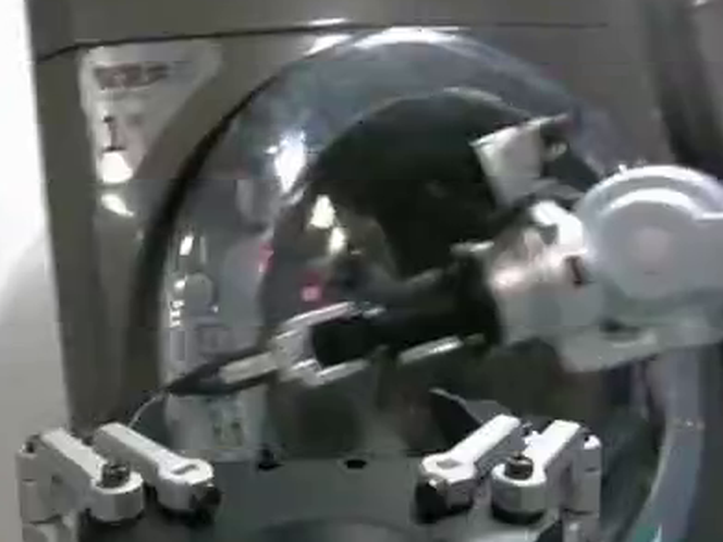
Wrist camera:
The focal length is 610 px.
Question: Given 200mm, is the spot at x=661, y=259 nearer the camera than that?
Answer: No.

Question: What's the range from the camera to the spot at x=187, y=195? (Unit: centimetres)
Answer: Roughly 51.1cm from the viewpoint.

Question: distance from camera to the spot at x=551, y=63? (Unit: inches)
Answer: Depth: 27.7in.

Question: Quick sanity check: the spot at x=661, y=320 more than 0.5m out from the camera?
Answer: No.

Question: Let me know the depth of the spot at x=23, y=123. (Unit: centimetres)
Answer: I'd estimate 119.3cm.

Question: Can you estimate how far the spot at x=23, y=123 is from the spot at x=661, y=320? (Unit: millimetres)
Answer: Approximately 1257mm.

